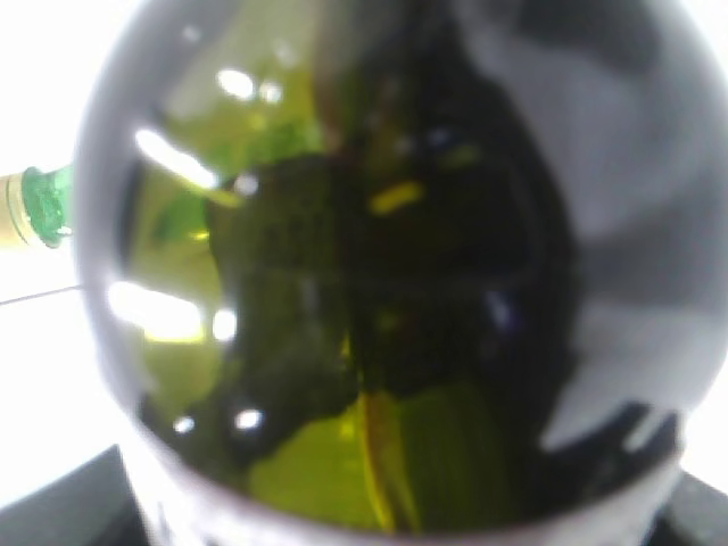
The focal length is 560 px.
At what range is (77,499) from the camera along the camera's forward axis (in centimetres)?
7.0

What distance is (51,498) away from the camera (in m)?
0.071

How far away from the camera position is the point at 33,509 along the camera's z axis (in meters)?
0.068

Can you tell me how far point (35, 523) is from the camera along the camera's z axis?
6.4 centimetres

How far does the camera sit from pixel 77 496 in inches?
2.80
